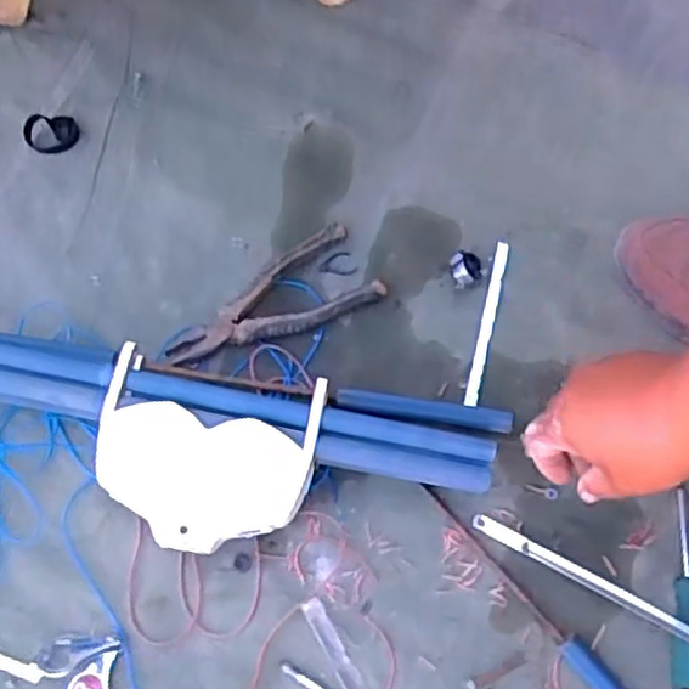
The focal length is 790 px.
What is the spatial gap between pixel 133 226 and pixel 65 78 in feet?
0.479

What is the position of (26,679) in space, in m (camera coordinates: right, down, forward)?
(-0.205, 0.216, 0.504)

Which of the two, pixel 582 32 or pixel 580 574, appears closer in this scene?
pixel 580 574

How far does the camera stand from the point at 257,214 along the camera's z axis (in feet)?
2.029

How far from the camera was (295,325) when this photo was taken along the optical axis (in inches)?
22.66

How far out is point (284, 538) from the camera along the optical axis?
21.57 inches

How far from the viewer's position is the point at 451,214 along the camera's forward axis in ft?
2.046

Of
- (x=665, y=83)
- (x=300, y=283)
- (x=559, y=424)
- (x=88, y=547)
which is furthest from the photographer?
(x=665, y=83)

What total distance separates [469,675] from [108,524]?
0.265 m

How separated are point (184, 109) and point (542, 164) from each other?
0.294m

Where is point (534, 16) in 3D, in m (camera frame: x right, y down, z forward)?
(0.163, -0.282, 0.685)

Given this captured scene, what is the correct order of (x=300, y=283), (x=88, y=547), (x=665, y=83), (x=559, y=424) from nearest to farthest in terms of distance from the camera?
(x=559, y=424), (x=88, y=547), (x=300, y=283), (x=665, y=83)

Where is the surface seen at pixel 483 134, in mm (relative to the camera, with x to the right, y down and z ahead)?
(112, -169, 641)

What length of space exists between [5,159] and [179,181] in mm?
139

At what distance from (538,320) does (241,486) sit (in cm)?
26.0

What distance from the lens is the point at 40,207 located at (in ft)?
2.006

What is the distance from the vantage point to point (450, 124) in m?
0.639

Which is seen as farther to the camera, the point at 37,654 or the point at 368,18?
the point at 368,18

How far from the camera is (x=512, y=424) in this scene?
56.7cm

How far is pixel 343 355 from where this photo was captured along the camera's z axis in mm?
587

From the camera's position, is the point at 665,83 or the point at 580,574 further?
the point at 665,83

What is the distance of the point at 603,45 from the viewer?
2.239 feet

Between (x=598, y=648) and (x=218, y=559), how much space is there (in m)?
0.266
